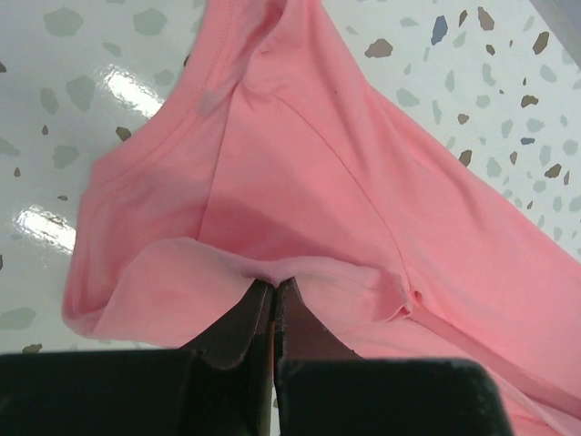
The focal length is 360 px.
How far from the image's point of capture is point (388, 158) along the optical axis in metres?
0.27

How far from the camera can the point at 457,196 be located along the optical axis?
0.957 feet

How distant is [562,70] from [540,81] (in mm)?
25

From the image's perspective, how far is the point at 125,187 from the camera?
222 millimetres

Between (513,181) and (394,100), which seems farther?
(513,181)

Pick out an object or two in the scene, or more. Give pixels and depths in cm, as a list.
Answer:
- neckline [195,96]: 22.3 cm

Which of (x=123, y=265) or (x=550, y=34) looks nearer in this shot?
(x=123, y=265)

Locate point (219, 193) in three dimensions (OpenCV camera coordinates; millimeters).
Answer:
(-48, -16, 238)

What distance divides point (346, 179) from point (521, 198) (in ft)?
0.59

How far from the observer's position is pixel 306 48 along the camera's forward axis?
0.23 metres

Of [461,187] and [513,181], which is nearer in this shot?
[461,187]

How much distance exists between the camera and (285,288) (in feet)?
0.40

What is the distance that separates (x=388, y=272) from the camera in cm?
28.0

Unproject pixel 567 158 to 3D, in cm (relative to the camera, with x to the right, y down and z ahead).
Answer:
(26.0, -5.5, 32.5)

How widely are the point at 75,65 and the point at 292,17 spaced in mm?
131

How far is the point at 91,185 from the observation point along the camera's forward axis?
21.6 centimetres

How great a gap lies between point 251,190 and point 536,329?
32.6cm

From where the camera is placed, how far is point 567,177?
329mm
